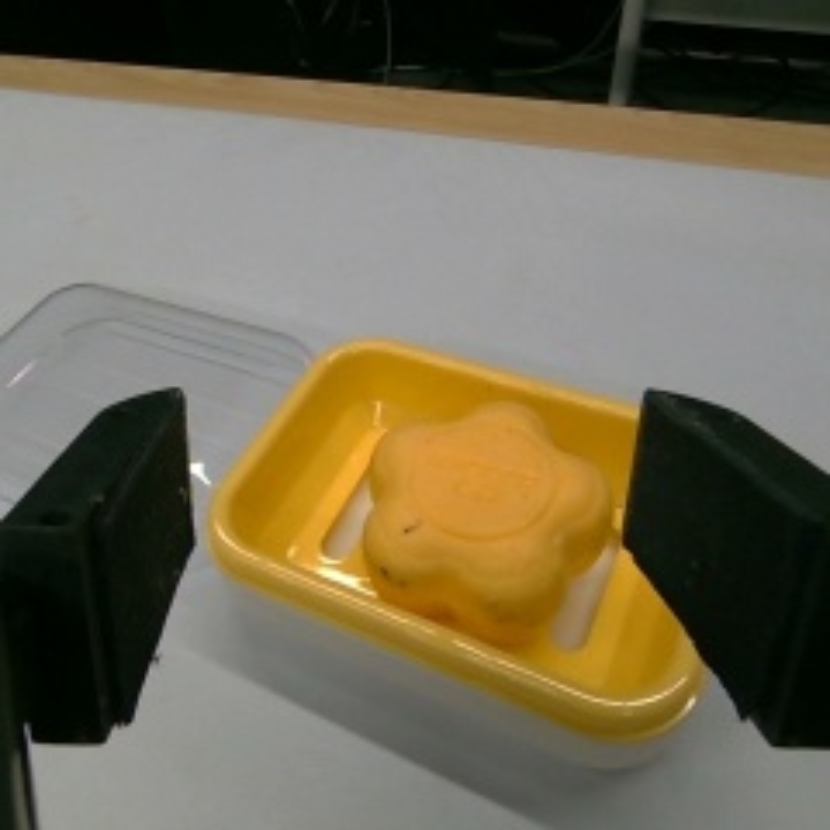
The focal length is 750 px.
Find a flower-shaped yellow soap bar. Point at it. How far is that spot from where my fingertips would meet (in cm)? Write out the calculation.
Where the fingertips would meet: pixel (404, 458), depth ≈ 11.2 cm
Flower-shaped yellow soap bar: pixel (489, 513), depth ≈ 18.2 cm
Ahead = object depth - fingertip depth = 18.2 - 11.2 = 7.0 cm
Right of the fingertips ≈ 2.6 cm
Down from the fingertips ≈ 1.7 cm
Straight-line distance = √(ahead² + right² + down²) = √(7.0² + 2.6² + 1.7²) = 7.7 cm
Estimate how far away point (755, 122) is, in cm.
40.5
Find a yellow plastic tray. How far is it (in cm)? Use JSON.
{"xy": [551, 679], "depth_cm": 16.3}
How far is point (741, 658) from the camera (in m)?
0.077
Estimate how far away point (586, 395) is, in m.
0.217
